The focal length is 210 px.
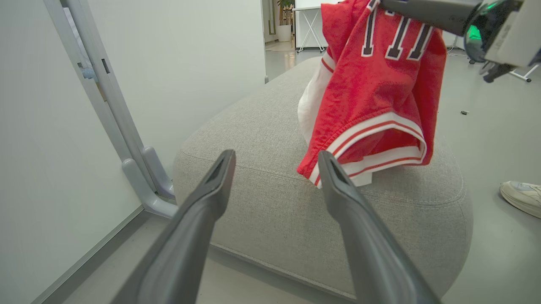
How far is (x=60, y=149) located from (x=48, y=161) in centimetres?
3.0

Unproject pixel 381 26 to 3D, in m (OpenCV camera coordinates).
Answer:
(0.100, -0.109, 0.184)

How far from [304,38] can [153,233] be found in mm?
3692

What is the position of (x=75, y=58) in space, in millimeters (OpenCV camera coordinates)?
(-412, -187, 417)

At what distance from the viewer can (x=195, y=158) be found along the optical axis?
0.387m

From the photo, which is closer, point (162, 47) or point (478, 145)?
point (162, 47)

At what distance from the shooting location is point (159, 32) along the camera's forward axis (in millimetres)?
585

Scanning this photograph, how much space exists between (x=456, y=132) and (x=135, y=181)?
1.316m

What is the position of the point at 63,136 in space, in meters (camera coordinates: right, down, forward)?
(-0.435, -0.021, 0.416)

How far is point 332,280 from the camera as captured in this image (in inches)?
13.49

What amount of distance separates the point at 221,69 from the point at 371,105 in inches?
31.36

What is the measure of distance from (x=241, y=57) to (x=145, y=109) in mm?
575

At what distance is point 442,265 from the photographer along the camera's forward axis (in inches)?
10.32

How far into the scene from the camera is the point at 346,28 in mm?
199

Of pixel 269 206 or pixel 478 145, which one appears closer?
pixel 269 206

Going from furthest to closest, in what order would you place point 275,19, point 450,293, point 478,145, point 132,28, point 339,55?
1. point 275,19
2. point 478,145
3. point 132,28
4. point 450,293
5. point 339,55

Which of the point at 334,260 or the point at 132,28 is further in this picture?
the point at 132,28

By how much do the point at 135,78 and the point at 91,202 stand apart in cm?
32.8

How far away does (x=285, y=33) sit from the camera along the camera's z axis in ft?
14.685

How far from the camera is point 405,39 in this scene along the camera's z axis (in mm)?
177

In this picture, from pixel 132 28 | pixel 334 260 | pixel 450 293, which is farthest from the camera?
pixel 132 28

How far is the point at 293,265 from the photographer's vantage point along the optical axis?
364 millimetres

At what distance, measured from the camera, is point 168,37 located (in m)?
0.615
